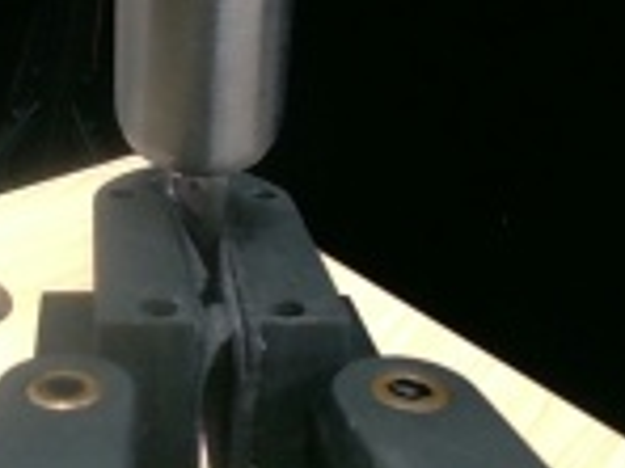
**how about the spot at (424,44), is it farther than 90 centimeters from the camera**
yep

